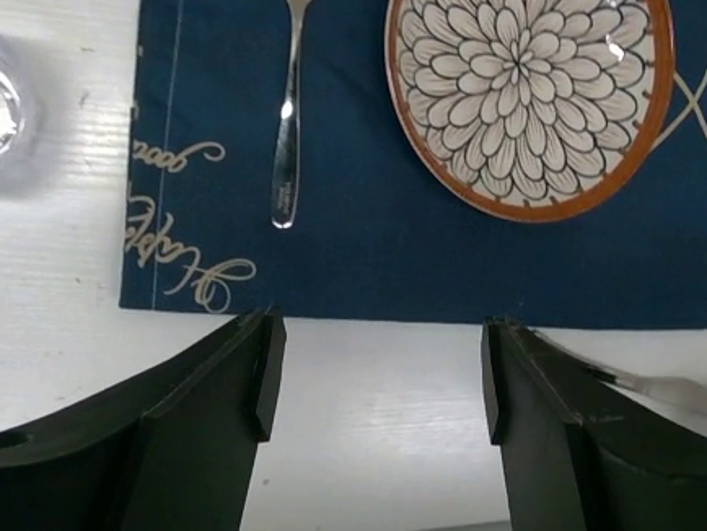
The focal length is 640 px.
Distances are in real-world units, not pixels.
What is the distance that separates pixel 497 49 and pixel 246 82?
0.162 m

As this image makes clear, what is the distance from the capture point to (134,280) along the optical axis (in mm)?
371

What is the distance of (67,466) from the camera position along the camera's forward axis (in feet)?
0.219

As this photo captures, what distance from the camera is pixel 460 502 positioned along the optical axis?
46.1 centimetres

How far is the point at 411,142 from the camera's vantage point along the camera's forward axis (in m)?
0.371

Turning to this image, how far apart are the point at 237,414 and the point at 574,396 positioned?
6.5 centimetres

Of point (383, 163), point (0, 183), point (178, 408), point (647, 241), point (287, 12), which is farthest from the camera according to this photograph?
point (647, 241)

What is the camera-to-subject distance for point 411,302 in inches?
16.62

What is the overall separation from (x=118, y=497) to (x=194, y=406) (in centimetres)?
2.6

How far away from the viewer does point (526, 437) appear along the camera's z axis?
105 millimetres

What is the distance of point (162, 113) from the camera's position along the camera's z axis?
0.363 metres

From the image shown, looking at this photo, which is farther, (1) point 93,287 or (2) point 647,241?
(2) point 647,241

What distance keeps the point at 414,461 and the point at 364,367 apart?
3.19 inches

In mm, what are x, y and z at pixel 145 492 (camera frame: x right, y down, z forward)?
(-26, 29, 84)

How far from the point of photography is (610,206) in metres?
0.456

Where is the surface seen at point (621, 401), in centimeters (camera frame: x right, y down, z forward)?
(3.9, 2.0, 9.0)

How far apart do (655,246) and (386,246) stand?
0.218m

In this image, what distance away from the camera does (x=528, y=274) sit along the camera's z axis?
17.49 inches

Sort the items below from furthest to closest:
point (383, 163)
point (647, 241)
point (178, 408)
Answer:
point (647, 241), point (383, 163), point (178, 408)

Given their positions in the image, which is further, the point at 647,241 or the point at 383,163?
the point at 647,241

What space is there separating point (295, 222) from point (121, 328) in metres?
0.117

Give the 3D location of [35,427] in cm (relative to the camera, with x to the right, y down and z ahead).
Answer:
(-4.1, 2.1, 8.7)

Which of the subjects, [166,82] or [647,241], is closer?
[166,82]
